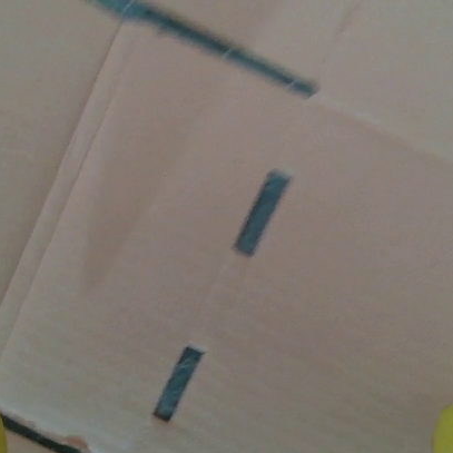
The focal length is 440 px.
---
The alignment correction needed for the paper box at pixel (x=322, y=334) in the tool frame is 2.4 cm right and 1.3 cm up.
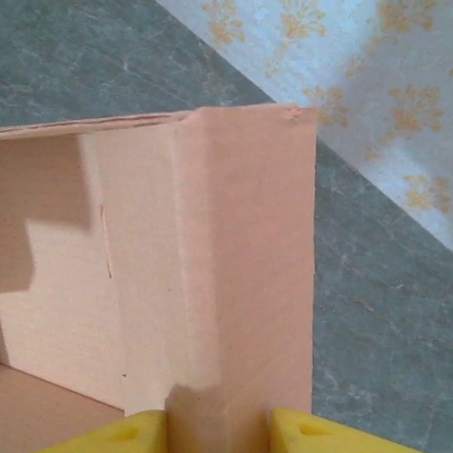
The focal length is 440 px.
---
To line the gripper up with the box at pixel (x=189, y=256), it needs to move 0.5 cm left.
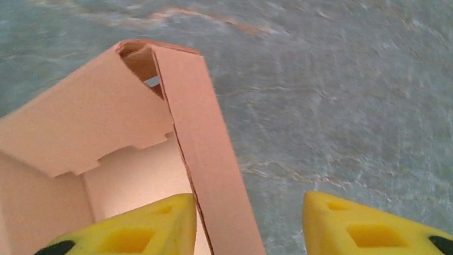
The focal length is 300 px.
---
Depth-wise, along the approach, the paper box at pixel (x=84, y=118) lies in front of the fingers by 3.7 cm.
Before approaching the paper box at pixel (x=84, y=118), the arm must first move 6.8 cm left and 0.9 cm up.
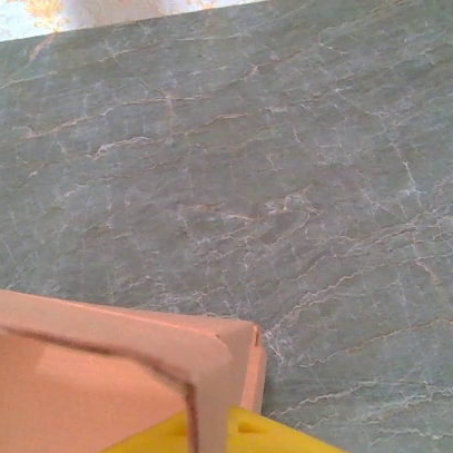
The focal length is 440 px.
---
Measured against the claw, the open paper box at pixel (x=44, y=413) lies left.
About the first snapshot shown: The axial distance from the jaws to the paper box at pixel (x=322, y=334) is 1.5 cm.
